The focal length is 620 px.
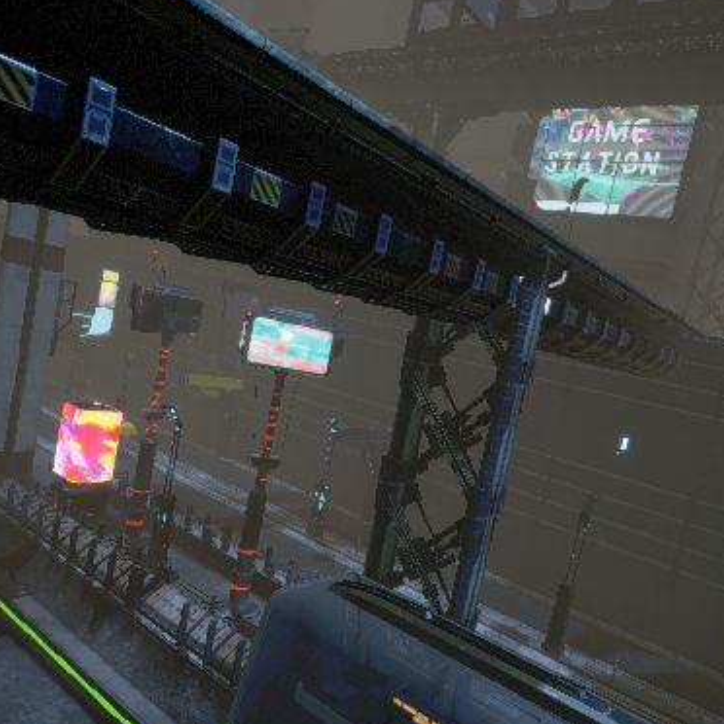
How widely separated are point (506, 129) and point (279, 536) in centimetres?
3462

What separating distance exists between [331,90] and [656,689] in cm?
2034

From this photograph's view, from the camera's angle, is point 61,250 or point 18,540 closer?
point 18,540

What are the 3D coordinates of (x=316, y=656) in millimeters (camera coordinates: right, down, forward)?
(-844, 5820, 12080)

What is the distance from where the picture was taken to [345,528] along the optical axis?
30.0 m

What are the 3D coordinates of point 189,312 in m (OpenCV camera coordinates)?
(-6.04, -1.68, 24.15)

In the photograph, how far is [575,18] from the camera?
28.0 meters

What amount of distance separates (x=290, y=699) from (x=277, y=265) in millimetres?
8159

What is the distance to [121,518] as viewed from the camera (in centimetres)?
2662

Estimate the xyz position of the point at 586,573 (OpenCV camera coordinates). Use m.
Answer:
(9.41, 8.85, 24.27)

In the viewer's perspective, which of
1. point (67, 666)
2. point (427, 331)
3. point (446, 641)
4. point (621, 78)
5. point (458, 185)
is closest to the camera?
point (446, 641)

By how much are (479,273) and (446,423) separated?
13.3 feet

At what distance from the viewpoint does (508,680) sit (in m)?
8.54

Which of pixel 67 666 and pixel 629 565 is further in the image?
pixel 629 565

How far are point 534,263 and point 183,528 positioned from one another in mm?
17935

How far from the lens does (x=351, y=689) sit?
33.7 feet

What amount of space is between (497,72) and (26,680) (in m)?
30.7

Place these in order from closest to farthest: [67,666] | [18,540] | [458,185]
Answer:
1. [458,185]
2. [67,666]
3. [18,540]

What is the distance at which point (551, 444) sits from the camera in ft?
85.2

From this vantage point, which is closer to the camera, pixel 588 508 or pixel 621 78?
pixel 588 508

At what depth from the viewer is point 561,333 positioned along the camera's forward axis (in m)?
14.9

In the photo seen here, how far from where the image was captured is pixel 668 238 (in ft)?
110

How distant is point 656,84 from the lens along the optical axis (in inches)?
1088
